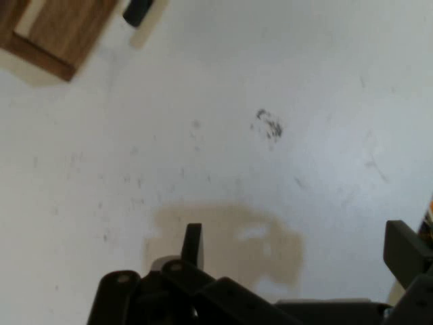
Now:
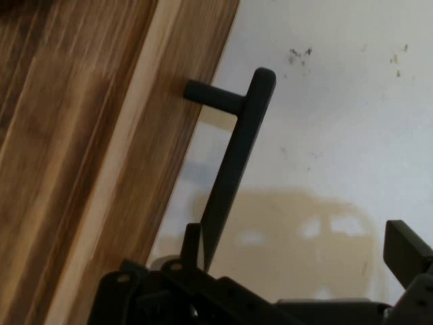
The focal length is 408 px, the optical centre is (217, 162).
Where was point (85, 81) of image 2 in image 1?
out of view
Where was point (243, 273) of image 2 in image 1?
[184, 29]
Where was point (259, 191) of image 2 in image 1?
out of view
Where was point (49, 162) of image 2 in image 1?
out of view
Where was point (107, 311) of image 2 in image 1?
on the gripper
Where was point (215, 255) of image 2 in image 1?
[167, 14]
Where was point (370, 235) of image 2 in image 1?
[273, 13]
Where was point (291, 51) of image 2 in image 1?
out of view
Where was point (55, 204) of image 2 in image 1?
out of view
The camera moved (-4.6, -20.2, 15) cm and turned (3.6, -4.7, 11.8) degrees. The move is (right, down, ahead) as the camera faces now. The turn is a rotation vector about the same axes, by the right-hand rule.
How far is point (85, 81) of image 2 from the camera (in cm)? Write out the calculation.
Same point in image 1: out of view, so can't triangulate
Depth by eye ≈ 21.0 cm
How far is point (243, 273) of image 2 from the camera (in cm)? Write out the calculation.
Same point in image 1: (184, 29)
Lens distortion: small
With the camera's turn undone = (184, 29) rotated by (-3.6, 4.7, -11.8) degrees = (194, 63)
Shift in y = 63 - 273 = -210 px
Pixels from centre = 63 - 162 = -99 px
Depth = (focal length * move down - pixels from centre * move ahead) / shift = (408 * (-20.2) - (-99) * 15) / (-210) = (-8241.6 - (-1485)) / (-210) = -6756.6 / (-210) = 32.2 cm
